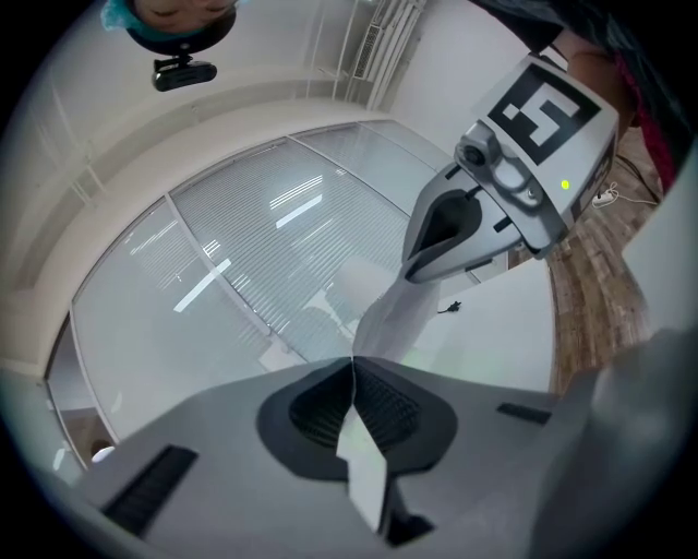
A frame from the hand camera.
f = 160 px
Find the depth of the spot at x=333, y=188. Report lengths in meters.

About 0.873 meters.

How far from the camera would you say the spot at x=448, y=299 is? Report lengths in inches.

17.7 inches.

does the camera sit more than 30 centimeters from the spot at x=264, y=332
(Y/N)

Y

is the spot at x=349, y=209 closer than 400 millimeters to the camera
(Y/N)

N

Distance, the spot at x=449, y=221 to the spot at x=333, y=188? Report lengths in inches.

About 35.0 inches.

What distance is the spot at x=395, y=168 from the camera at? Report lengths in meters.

Close to 1.141 meters.

